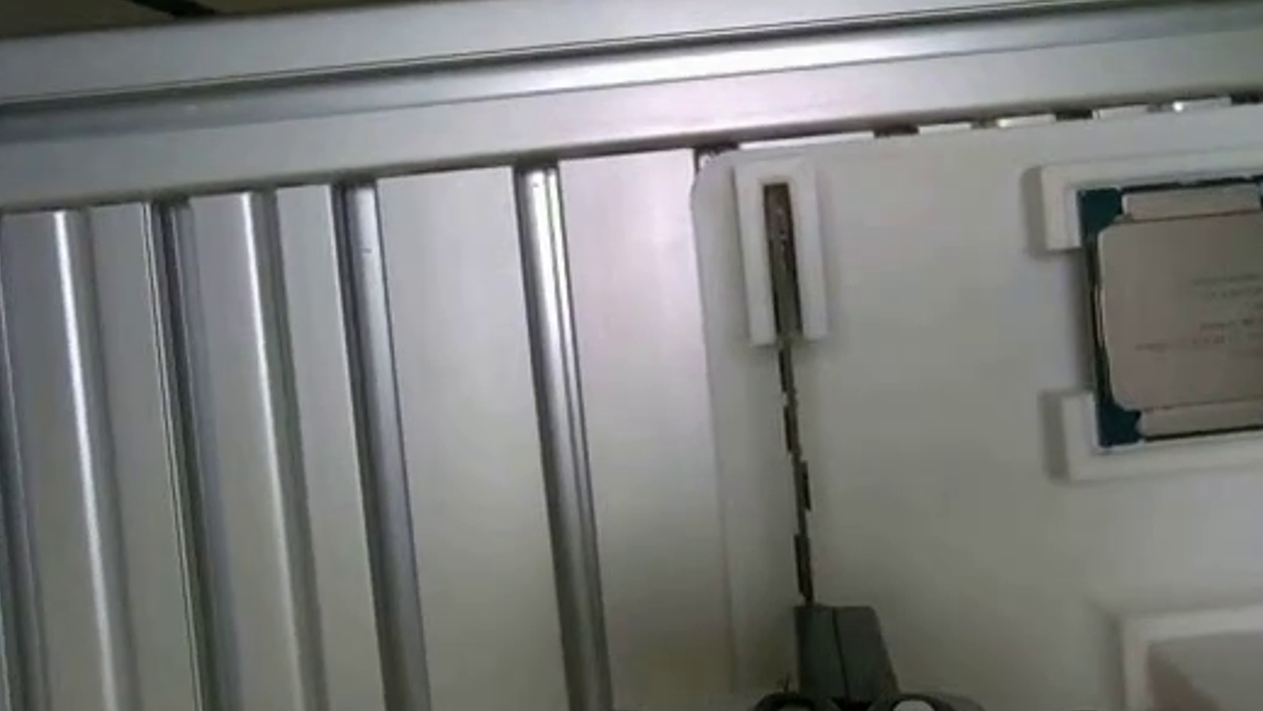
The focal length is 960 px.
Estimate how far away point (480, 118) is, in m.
0.208
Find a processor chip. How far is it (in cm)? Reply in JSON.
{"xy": [1198, 295], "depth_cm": 19.1}
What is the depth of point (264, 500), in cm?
20.6
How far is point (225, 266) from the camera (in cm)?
20.7
